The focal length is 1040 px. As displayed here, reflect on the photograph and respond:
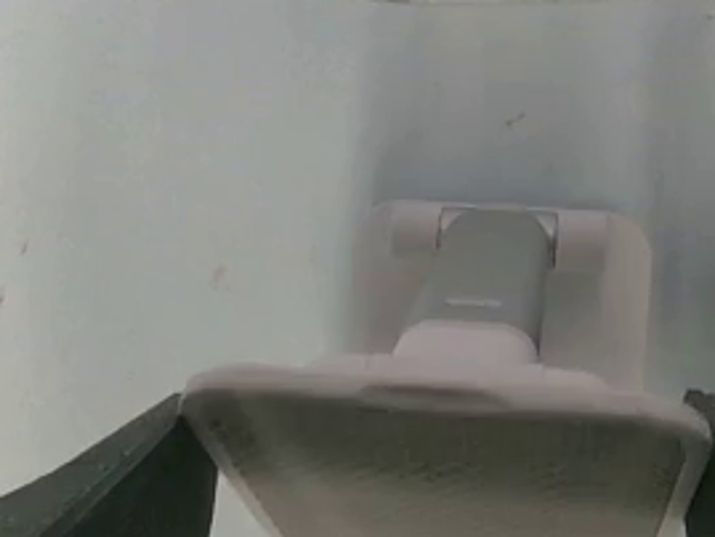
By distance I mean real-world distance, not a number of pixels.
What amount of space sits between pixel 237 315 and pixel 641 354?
96mm

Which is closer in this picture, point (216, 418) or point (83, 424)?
point (216, 418)

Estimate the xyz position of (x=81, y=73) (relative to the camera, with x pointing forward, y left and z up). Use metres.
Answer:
(0.257, 0.066, 0.047)

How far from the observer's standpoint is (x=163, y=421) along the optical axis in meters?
0.13

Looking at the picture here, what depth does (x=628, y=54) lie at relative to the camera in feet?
0.78

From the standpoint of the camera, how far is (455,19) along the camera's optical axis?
0.24 meters

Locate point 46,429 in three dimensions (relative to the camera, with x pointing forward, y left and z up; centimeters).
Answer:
(25.7, 7.5, -3.9)

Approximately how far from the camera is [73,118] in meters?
0.26

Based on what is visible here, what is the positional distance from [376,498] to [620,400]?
0.04 metres

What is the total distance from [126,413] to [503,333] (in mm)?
123

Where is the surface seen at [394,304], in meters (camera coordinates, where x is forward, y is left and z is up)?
(0.245, -0.009, -0.009)

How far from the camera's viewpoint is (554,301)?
0.24 m

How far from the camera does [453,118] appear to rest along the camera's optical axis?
24.4cm

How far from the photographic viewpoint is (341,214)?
0.812 ft

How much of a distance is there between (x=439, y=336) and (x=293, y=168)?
0.10m

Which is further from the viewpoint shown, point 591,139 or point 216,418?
point 591,139

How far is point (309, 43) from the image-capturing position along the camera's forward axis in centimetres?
24.8

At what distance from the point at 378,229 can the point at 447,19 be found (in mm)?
51

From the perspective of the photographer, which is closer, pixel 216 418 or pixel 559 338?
pixel 216 418

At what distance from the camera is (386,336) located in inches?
9.65

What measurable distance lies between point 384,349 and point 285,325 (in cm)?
2.4
